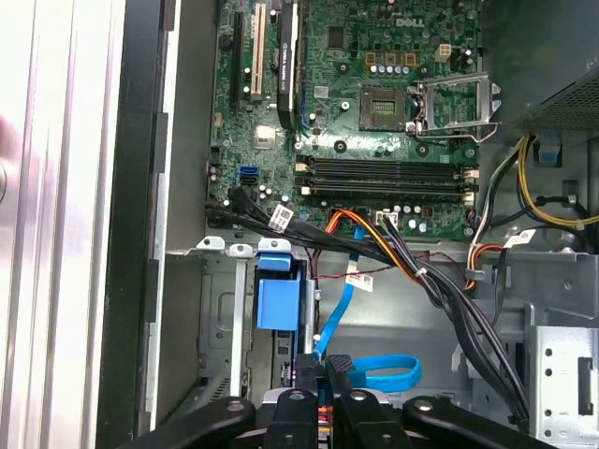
Input: How far does the spot at (55, 65) lie from the point of view of this shot?
Output: 37.6 cm
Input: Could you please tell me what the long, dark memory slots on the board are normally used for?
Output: Holding RAM modules
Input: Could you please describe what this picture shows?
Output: The picture shows the inside of an open metal computer case, with a green circuit board at the top, bundles of cables, a blue plastic part, and a black gripper at the bottom edge.
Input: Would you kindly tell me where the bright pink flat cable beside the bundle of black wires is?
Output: The flat cable beside the black wires is blue rather than pink, and it curls near the bottom center.
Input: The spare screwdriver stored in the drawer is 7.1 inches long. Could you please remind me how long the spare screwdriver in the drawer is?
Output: The spare screwdriver in the drawer is 7.1 inches long.
